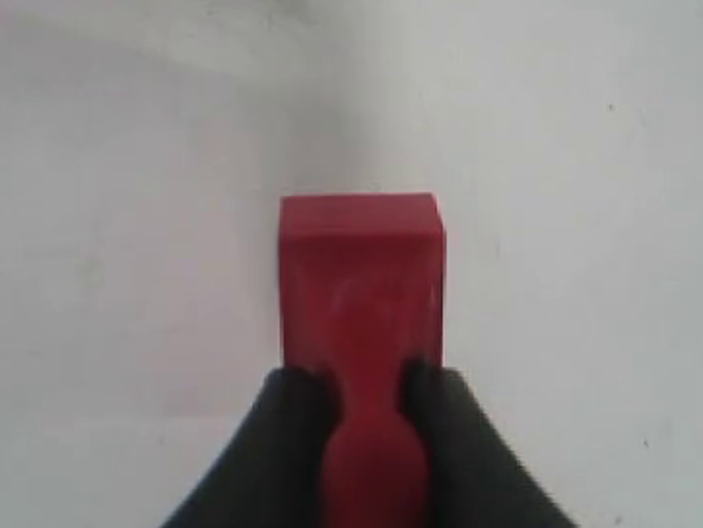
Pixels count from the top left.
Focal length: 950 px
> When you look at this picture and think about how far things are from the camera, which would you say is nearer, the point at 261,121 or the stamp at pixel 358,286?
The stamp at pixel 358,286, by the look of it.
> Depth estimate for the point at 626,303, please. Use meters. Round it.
Roughly 0.21 meters.
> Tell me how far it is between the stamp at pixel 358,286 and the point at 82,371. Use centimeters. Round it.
About 5 centimeters, straight-line.
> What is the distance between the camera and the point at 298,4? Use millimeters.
Somewhere near 158 millimeters.
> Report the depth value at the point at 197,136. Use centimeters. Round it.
The point at 197,136 sits about 15 centimeters away.
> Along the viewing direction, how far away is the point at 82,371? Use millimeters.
Roughly 137 millimeters.
